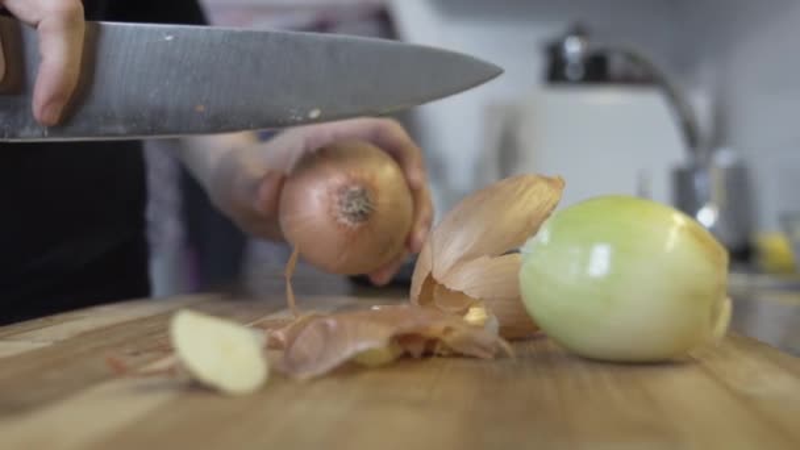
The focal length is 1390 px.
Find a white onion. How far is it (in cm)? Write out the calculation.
Location: (625, 280)
Edge pixels: (523, 265), (728, 299)
Size in the image = √((728 - 523)² + (299 - 265)²) = 208 px
Actual size ≈ 8.4 cm
Depth = focal length × actual size / size in the image = 1390 × 8.4 / 208 = 56.1 cm
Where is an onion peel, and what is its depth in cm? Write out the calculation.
Location: (380, 333)
Edge pixels: (286, 344), (504, 341)
Size in the image = √((504 - 286)² + (344 - 341)²) = 218 px
Actual size ≈ 8.8 cm
Depth = focal length × actual size / size in the image = 1390 × 8.8 / 218 = 56.1 cm
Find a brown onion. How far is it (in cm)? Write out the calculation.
Location: (346, 208)
Edge pixels: (303, 158), (392, 259)
Size in the image = √((392 - 303)² + (259 - 158)²) = 135 px
Actual size ≈ 7.1 cm
Depth = focal length × actual size / size in the image = 1390 × 7.1 / 135 = 73.1 cm
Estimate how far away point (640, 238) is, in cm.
56.0
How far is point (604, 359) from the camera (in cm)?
57.4
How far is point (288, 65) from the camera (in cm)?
69.8
